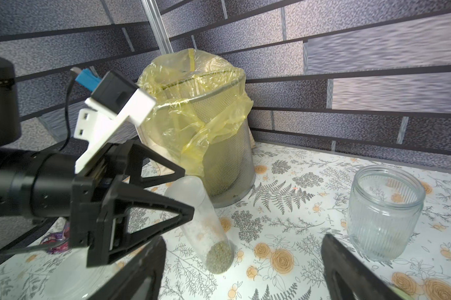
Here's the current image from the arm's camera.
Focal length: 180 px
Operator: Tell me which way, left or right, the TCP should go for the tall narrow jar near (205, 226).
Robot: left
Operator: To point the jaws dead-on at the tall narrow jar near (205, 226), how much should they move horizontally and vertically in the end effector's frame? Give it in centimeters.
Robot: left 5.4 centimeters, down 12.5 centimeters
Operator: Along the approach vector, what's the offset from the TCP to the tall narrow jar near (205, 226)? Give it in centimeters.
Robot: ~11.6 centimeters
